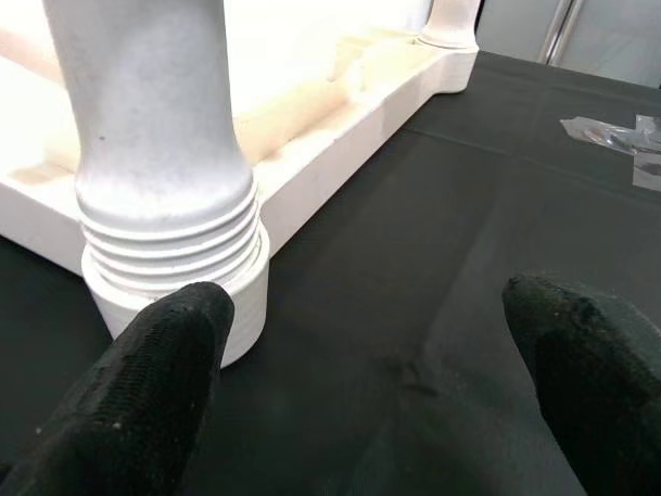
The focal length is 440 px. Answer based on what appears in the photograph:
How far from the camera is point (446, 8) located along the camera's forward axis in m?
0.37

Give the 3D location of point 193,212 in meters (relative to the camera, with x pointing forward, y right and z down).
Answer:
(0.111, -0.034, -0.009)

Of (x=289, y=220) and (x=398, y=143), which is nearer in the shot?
(x=289, y=220)

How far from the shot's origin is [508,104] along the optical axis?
1.308 feet

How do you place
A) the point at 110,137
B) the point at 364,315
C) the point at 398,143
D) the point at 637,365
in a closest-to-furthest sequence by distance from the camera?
the point at 637,365
the point at 110,137
the point at 364,315
the point at 398,143

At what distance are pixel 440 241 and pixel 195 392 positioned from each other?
17.8cm

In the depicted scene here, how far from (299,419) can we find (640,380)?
0.368ft

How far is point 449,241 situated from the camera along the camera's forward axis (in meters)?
0.23

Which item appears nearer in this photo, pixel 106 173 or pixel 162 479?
pixel 162 479

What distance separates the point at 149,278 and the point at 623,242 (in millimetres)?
249

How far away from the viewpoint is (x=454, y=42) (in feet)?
1.26

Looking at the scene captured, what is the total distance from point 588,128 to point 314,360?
13.29 inches

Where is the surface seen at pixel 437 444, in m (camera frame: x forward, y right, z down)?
(0.144, 0.036, 0.065)

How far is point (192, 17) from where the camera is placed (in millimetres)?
90

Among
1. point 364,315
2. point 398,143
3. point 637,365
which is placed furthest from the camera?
point 398,143

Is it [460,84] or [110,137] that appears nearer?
[110,137]

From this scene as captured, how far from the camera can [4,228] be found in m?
0.19

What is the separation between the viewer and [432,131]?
0.34 m

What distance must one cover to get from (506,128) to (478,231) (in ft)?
0.52

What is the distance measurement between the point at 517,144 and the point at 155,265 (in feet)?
0.98

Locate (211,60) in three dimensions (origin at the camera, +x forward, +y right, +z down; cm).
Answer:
(9.9, -2.7, -4.2)

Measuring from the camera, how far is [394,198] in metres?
0.26

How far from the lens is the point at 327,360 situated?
169 mm
